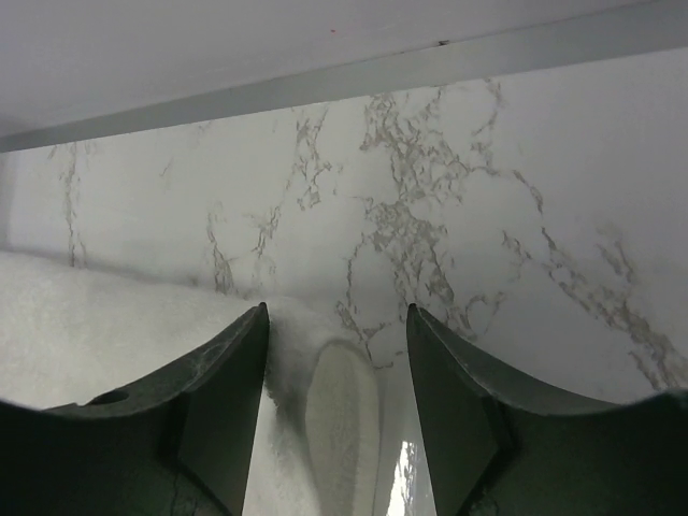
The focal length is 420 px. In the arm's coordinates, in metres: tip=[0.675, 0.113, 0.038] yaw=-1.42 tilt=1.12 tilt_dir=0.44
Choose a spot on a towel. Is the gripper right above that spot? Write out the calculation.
Towel: at (84, 332)
Spot straight below the gripper: (362, 319)
Error right in the picture ≈ -0.161 m
Error up in the picture ≈ -0.005 m
Picture right, in the arm's axes = (cos(yaw), sin(yaw)) = (cos(-1.42), sin(-1.42)) = (0.150, -0.989)
Picture up, in the arm's axes = (-sin(yaw), cos(yaw)) = (0.989, 0.150)
Move = error right * picture right + error up * picture up = -0.161 * (0.150, -0.989) + (-0.005) * (0.989, 0.150) = (-0.029, 0.158) m
Goal = tip + move = (0.675, 0.113) + (-0.029, 0.158) = (0.646, 0.271) m
Distance to move = sqrt((-0.029)^2 + 0.158^2) = 0.161 m
Lined up (within 0.02 m)? 0.161 >= 0.02, so no
